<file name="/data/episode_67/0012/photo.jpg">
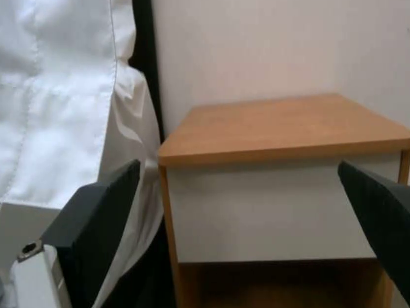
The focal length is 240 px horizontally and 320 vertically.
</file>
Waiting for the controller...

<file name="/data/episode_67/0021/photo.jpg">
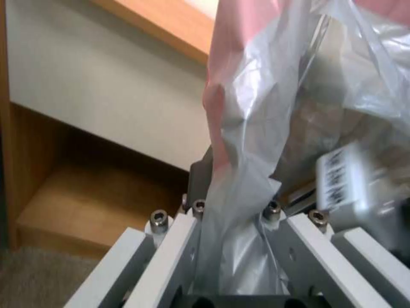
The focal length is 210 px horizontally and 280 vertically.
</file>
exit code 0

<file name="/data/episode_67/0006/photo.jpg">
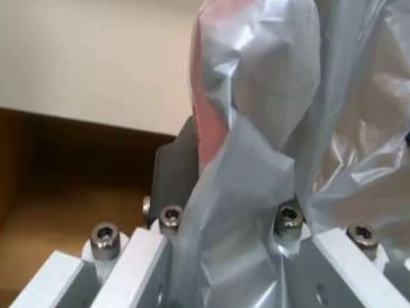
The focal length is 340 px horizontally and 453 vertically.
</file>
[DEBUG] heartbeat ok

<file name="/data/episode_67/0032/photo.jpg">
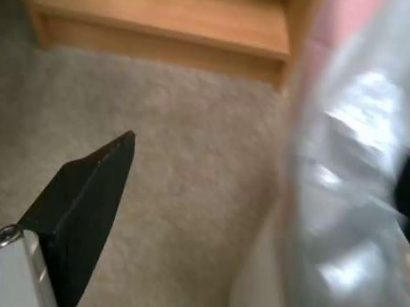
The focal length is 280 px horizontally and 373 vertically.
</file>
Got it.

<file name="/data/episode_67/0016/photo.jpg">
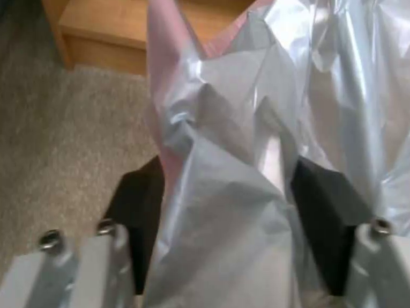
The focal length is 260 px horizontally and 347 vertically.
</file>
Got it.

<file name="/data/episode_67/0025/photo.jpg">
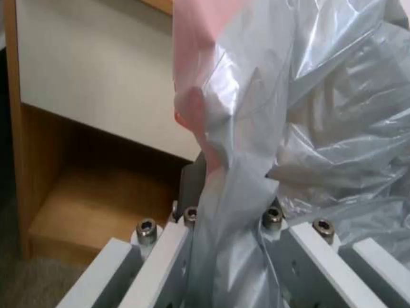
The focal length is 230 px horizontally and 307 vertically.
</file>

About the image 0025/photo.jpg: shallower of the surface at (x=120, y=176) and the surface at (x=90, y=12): The surface at (x=90, y=12)
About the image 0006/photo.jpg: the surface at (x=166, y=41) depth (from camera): 31.6 centimetres
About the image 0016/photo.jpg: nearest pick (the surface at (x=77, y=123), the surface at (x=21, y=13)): The surface at (x=77, y=123)
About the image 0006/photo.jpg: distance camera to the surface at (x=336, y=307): 8.2 centimetres
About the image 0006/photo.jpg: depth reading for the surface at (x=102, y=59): 31.5 centimetres
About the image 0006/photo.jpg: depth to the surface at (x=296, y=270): 9.8 centimetres
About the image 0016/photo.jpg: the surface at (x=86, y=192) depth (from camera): 37.0 centimetres
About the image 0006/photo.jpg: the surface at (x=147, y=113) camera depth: 34.3 centimetres
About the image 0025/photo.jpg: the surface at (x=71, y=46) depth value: 26.7 centimetres
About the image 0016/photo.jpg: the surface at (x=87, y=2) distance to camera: 39.8 centimetres
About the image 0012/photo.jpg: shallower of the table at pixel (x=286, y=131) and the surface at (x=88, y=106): The surface at (x=88, y=106)
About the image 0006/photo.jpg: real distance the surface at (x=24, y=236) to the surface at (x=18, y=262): 3.8 centimetres
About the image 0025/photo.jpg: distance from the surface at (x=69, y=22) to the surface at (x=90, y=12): 2.7 centimetres
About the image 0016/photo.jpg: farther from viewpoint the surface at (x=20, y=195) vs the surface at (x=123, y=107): The surface at (x=123, y=107)
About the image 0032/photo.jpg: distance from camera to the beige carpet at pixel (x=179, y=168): 40.8 centimetres
